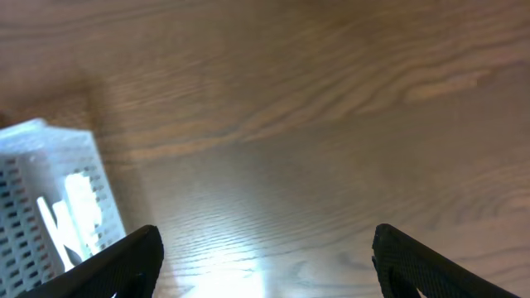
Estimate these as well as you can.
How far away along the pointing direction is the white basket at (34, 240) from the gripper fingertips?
About 19.3 centimetres along the axis.

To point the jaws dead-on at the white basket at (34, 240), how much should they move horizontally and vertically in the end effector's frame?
It's 30.1 centimetres to the left and 18.4 centimetres down in the gripper's frame.

